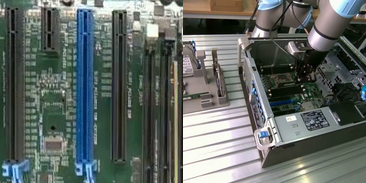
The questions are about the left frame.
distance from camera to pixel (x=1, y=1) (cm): 23
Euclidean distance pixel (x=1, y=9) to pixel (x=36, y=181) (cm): 11
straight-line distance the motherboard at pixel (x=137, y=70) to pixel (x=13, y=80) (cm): 7
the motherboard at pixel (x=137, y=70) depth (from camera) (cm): 22
